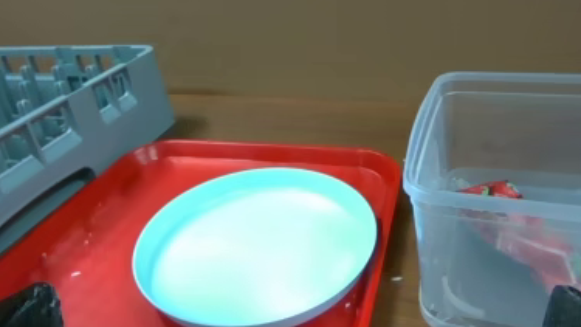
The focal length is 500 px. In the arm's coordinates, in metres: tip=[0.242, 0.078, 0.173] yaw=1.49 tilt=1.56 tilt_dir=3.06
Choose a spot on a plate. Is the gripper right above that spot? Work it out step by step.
Plate: pixel (253, 250)
Where the gripper would land: below the image
Error right in the image ≈ -0.058 m
Error up in the image ≈ 0.243 m
Image right, in the arm's axes = (cos(yaw), sin(yaw)) = (cos(1.49), sin(1.49)) = (0.081, 0.997)
Image up, in the arm's axes = (-sin(yaw), cos(yaw)) = (-0.997, 0.081)
Move = error right × image right + error up × image up = -0.058 × (0.081, 0.997) + 0.243 × (-0.997, 0.081) = (-0.247, -0.038) m
Target = tip + move = (0.242, 0.078) + (-0.247, -0.038) = (-0.005, 0.040) m
Distance to move = √((-0.247)² + (-0.038)²) = 0.250 m
Lined up (within 0.02 m)? 0.250 ≥ 0.02, so no
